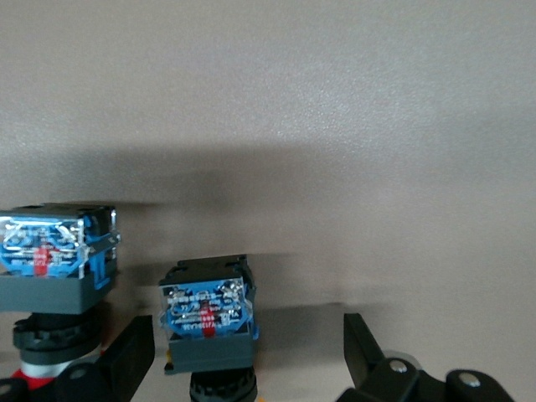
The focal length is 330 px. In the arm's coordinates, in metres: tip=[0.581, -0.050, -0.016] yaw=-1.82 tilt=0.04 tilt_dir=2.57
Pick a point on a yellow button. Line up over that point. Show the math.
Yellow button: pixel (206, 315)
Going straight down, the gripper lands at: (248, 320)
Gap right in the picture: about -0.014 m
Gap up in the picture: about 0.020 m
Picture right, in the arm's axes = (cos(yaw), sin(yaw)) = (cos(-1.82), sin(-1.82)) = (-0.247, -0.969)
Picture up, in the arm's axes = (-sin(yaw), cos(yaw)) = (0.969, -0.247)
Move = gap right * picture right + gap up * picture up = -0.014 * (-0.247, -0.969) + 0.020 * (0.969, -0.247) = (0.023, 0.009) m
New position = tip + move = (0.581, -0.050) + (0.023, 0.009) = (0.604, -0.041) m
Length of the move = sqrt(0.023^2 + 0.009^2) = 0.025 m
Lined up to begin with (within 0.02 m)? 0.025 >= 0.02, so no
